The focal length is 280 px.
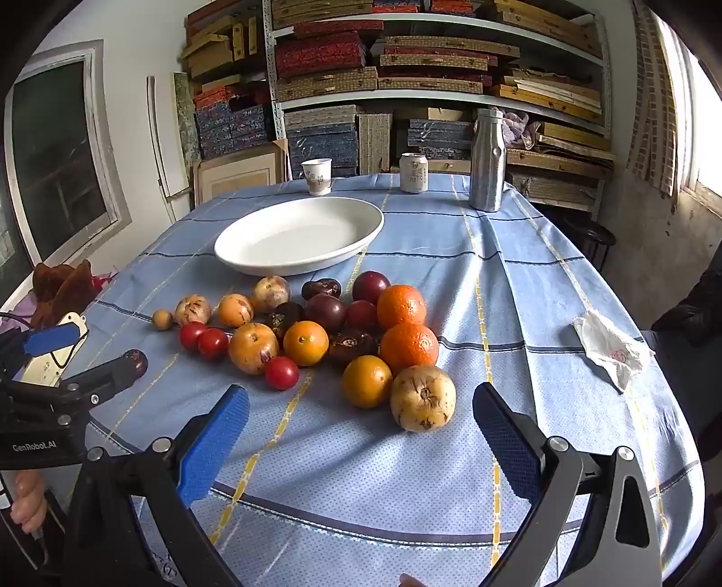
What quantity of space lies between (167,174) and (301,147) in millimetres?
826

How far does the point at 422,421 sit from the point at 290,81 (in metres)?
1.586

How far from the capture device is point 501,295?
280mm

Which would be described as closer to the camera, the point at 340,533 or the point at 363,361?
the point at 340,533

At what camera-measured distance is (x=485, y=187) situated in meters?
0.469

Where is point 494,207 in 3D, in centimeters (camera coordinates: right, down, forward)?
(26.4, -20.1, 48.6)

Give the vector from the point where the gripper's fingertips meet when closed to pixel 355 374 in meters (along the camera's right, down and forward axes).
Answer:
(-0.006, 0.008, 0.055)

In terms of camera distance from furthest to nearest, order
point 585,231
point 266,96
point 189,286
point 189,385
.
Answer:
1. point 266,96
2. point 585,231
3. point 189,286
4. point 189,385

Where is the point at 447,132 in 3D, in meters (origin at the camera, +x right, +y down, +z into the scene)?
(0.432, -0.899, 1.169)

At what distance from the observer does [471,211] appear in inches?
19.35

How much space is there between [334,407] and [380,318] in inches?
3.28

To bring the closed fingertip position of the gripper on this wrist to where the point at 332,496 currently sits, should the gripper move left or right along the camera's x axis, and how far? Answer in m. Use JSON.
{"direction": "left", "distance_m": 0.019}

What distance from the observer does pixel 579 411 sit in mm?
164

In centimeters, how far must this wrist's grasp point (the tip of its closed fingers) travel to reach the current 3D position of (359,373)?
5.5

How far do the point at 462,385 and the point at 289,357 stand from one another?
0.453 feet

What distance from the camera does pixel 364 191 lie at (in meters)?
0.616

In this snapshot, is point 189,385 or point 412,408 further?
point 189,385

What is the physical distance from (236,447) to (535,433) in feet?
0.590

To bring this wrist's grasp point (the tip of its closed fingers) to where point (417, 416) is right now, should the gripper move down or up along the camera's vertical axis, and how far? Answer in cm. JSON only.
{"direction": "down", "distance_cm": 2.9}

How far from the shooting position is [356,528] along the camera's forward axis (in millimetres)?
119

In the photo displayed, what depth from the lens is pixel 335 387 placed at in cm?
20.8

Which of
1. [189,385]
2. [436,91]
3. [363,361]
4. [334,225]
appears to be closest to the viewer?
[363,361]

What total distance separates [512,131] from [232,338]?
1.485 metres

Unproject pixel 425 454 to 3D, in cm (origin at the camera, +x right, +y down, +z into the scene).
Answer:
(4.1, 9.5, 15.9)

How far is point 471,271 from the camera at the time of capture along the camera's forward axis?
1.040 feet

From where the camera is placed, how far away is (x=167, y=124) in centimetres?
105.0
